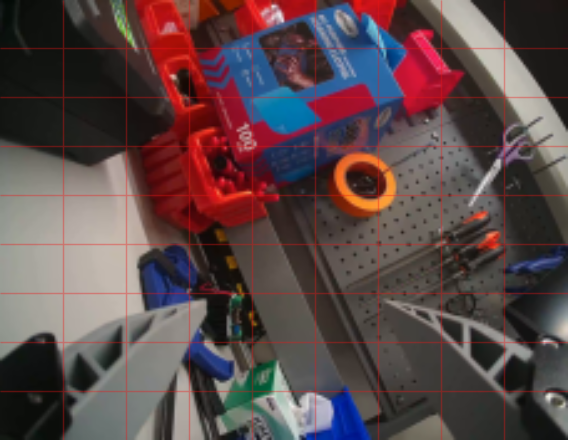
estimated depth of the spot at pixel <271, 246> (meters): 0.46
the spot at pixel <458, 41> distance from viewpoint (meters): 0.71
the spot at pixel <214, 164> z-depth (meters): 0.34
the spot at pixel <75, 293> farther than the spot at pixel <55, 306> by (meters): 0.03
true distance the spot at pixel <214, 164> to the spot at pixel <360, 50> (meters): 0.25
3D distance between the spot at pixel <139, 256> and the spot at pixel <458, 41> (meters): 0.99
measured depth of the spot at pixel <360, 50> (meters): 0.35
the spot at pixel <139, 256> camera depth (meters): 0.32
